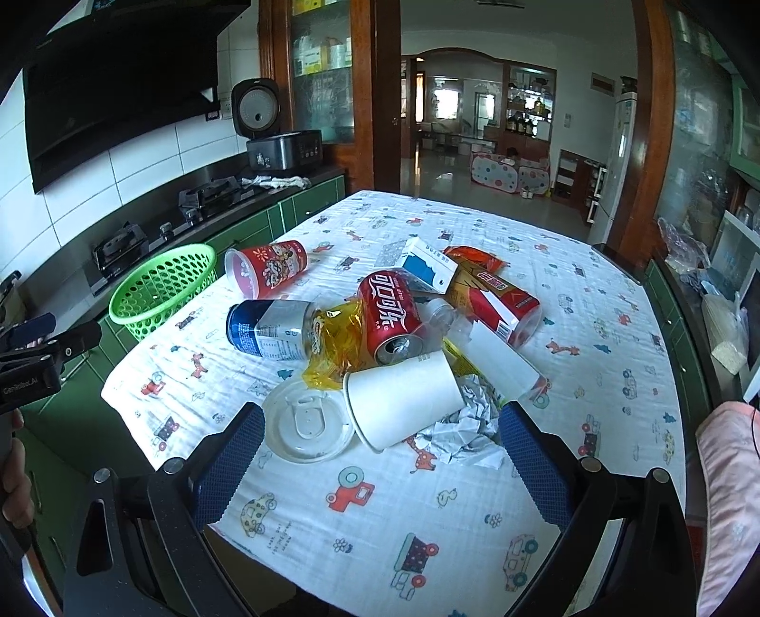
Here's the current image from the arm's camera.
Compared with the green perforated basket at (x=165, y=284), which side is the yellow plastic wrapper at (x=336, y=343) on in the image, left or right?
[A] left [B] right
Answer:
B
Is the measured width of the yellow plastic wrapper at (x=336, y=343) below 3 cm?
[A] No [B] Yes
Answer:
A
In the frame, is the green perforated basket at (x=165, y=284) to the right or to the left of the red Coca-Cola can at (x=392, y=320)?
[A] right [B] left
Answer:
B
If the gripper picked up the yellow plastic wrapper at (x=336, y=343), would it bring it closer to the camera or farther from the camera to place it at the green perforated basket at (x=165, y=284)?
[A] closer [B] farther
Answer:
B
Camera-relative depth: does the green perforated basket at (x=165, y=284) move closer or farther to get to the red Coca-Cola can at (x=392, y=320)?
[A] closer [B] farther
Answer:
A
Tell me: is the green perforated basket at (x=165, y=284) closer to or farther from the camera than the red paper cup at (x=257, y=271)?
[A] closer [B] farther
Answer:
B
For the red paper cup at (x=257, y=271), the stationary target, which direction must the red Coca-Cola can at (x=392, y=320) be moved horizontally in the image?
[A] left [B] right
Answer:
A
